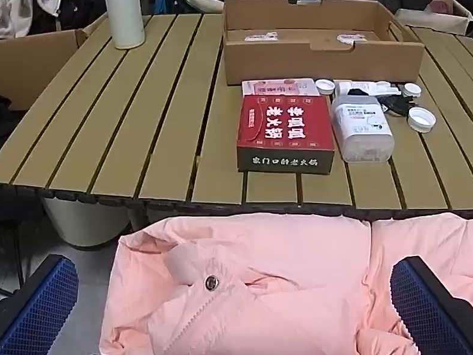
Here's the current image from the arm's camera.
(1) Which half of a non-mirrored copy of this photo contains the white plastic jar, left or right?
Solution: right
(2) Of left or right, which half of the picture contains the white plastic jar?
Solution: right
